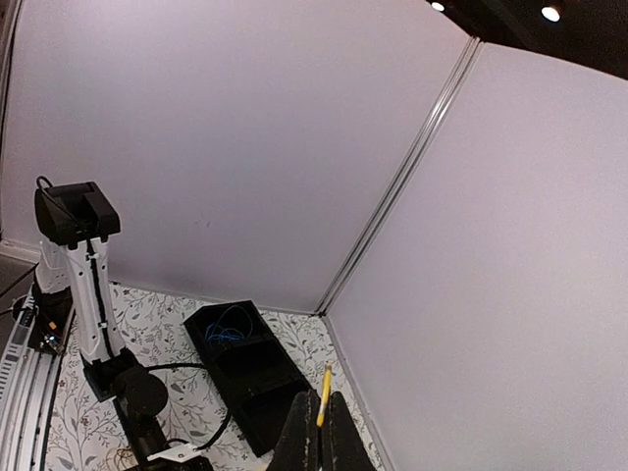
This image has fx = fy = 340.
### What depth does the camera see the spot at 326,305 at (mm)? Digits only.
1079

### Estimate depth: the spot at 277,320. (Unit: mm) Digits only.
941

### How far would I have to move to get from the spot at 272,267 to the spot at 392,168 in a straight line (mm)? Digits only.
438

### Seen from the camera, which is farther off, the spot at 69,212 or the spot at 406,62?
spot at 406,62

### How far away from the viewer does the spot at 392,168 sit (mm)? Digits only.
883

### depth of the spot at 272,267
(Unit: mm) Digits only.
952

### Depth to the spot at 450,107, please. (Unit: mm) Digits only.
787

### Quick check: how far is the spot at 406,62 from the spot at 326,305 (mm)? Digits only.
767

